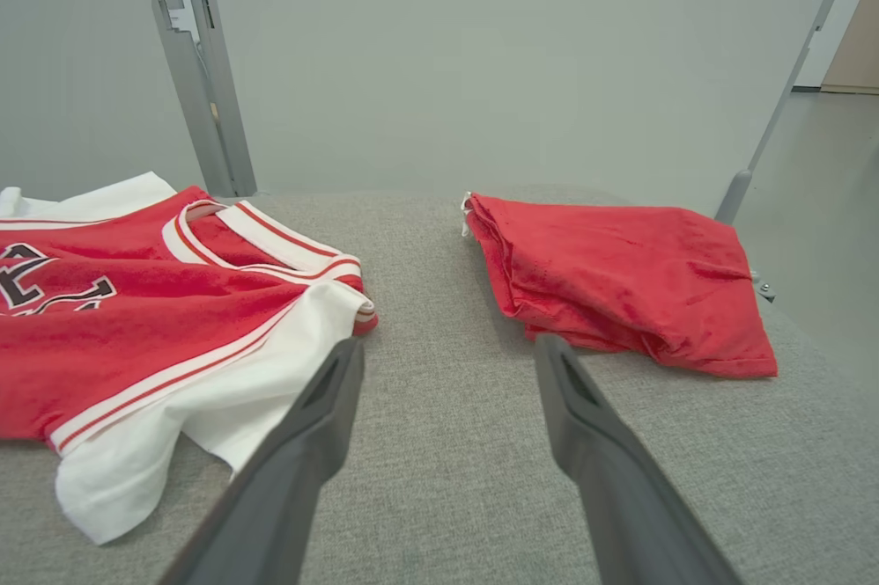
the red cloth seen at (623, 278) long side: 6.2 in.
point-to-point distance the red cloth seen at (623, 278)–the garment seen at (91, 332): 10.6 in.
